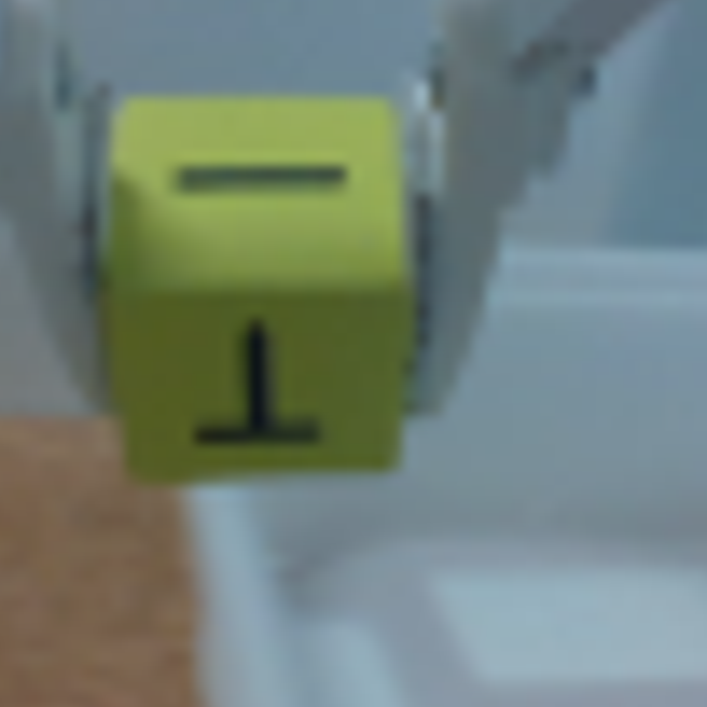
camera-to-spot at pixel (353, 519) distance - 46.2 centimetres.
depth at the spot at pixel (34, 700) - 39.9 centimetres.
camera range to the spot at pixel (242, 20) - 44.2 centimetres.
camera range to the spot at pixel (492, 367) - 45.3 centimetres.
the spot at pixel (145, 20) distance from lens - 43.3 centimetres.
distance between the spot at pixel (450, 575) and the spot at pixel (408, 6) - 18.0 centimetres.
